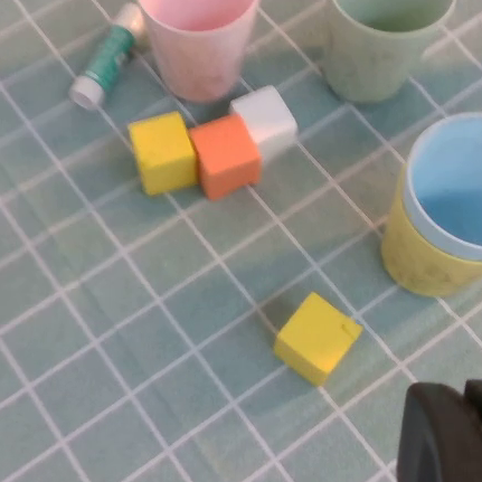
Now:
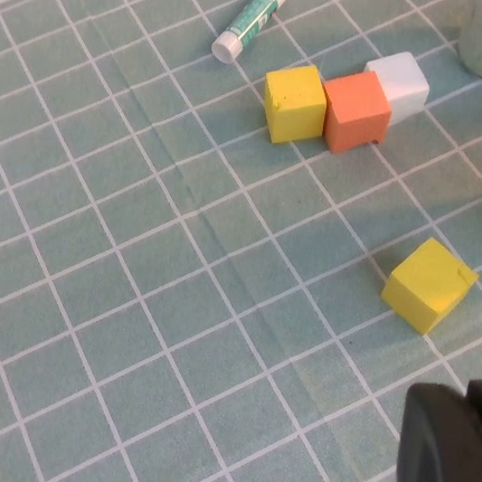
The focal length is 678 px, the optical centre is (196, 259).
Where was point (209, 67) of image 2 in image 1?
[71, 113]
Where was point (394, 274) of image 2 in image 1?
[281, 335]
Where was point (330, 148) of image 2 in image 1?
[207, 195]
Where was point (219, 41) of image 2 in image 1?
[77, 88]
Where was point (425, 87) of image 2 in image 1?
[292, 124]
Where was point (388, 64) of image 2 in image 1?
[252, 103]
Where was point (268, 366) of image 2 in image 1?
[169, 443]
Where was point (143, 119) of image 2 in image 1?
[6, 180]
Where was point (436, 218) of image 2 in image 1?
[319, 260]
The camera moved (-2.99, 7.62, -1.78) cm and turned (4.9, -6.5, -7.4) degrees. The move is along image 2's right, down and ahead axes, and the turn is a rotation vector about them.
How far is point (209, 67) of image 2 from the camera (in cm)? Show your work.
Match in image 1: (71, 113)
Lens distortion: small
Without the rotation = (71, 113) rotated by (-4.9, 6.5, 7.4) degrees = (166, 165)
Shift in y = 165 - 67 = 98 px
Pixels from centre = 165 - 259 = -94 px
Depth = (focal length * move down - pixels from centre * move ahead) / shift = (678 * 7.62 - (-94) * (-1.78)) / 98 = (5166.36 - 167.32) / 98 = 4999.04 / 98 = 51.0 cm
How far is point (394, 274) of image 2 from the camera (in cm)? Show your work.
Match in image 1: (281, 335)
Lens distortion: small
Without the rotation = (281, 335) rotated by (-4.9, 6.5, 7.4) degrees = (347, 412)
Shift in y = 412 - 274 = 138 px
Pixels from centre = 412 - 259 = 153 px
Depth = (focal length * move down - pixels from centre * move ahead) / shift = (678 * 7.62 - 153 * (-1.78)) / 138 = (5166.36 - (-272.34)) / 138 = 5438.7 / 138 = 39.4 cm
